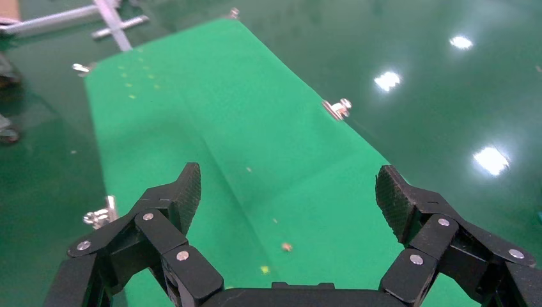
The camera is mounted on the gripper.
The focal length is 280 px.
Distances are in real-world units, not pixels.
Point x=304, y=217 and point x=279, y=77 are 0.440 m apart.
The picture puts point x=459, y=23 at a depth of 0.791 m.
The direct distance between point x=351, y=87 and point x=343, y=192 works out to 0.313 m.
Depth-wise, of point x=351, y=87 and point x=459, y=150, the nearer is point x=459, y=150.
In this image, the depth of point x=304, y=217 is roughly 0.554 m.
The range from the camera to point x=279, y=77 is 0.815 m.
The camera sees point x=104, y=68 at a depth of 0.967 m.
The straight-line distance between point x=459, y=150 and point x=459, y=23 is 0.448 m.
